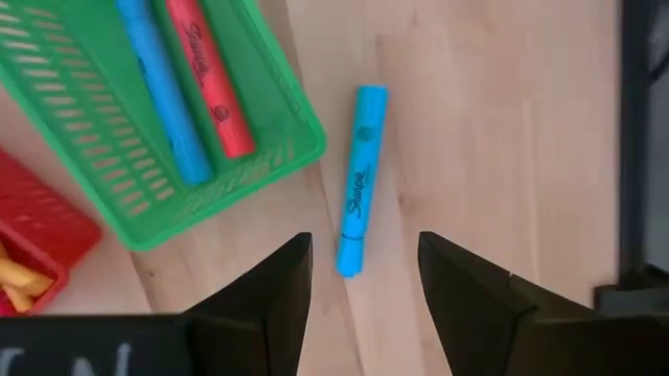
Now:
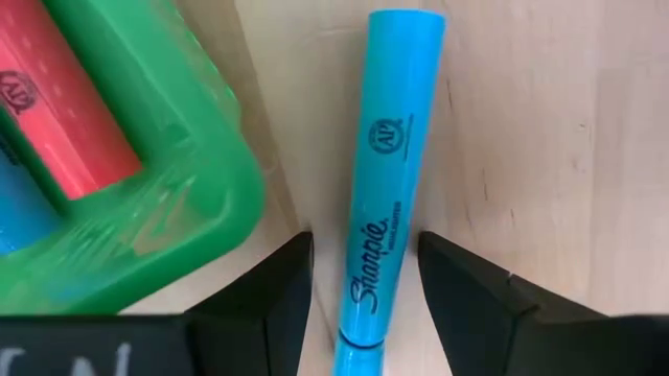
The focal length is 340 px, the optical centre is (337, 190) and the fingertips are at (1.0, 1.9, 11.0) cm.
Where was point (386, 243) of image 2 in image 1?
[364, 182]
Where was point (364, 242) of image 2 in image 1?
[354, 181]
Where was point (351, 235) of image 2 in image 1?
[350, 180]
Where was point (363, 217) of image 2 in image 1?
[354, 170]
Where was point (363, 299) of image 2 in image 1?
[353, 210]
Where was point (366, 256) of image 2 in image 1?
[355, 188]
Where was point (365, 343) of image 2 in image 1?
[354, 236]
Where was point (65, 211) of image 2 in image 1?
[216, 172]
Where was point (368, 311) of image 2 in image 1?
[356, 217]
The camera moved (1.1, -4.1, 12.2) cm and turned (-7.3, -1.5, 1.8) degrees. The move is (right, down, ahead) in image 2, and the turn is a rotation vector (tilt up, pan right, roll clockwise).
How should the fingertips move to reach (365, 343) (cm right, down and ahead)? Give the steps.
In image 1: (354, 236)
Lens distortion: small
With the camera's turn undone = (354, 236) rotated by (7.3, 1.5, -1.8) degrees = (364, 192)
Disparity in y = 192 - 343 = -151 px
Pixels from centre = 192 - 190 = 2 px
Depth = (focal length * move down - pixels from centre * move ahead) / disparity = (340 * (-4.1) - 2 * 12.2) / (-151) = (-1394 - 24.4) / (-151) = -1418.4 / (-151) = 9.4 cm
Right of the camera = (x - centre x) * depth / focal length = (365 - 337) * 9.4 / 340 = 0.8 cm
Down from the camera = (y - centre y) * depth / focal length = (343 - 190) * 9.4 / 340 = 4.2 cm
Offset = (right, down, depth) - fingertips = (0.8, 4.2, 9.4) - (1.0, 1.9, 11.0) = (-0.2, 2.3, -1.6) cm
Between the fingers? maybe
